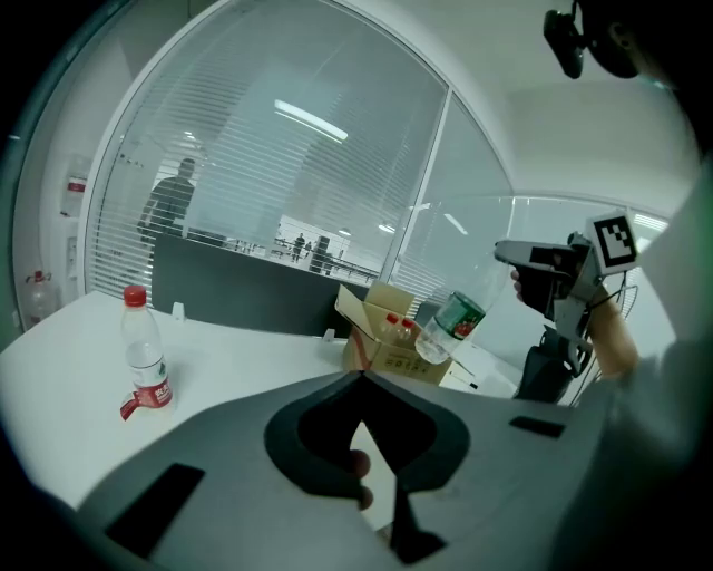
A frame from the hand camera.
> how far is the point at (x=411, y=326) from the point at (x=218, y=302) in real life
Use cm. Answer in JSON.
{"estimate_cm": 59.8}
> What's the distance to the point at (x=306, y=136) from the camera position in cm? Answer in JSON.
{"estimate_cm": 46.0}
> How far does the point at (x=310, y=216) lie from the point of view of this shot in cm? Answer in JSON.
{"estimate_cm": 56.7}
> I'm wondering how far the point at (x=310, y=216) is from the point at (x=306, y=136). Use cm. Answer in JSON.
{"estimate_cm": 29.7}
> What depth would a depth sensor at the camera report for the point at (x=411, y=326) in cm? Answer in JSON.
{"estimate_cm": 46.9}
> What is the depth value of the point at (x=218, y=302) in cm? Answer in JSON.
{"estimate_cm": 43.7}
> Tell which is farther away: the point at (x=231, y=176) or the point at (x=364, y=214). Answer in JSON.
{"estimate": "point at (x=364, y=214)"}
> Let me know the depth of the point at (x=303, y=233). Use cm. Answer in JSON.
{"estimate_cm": 57.6}
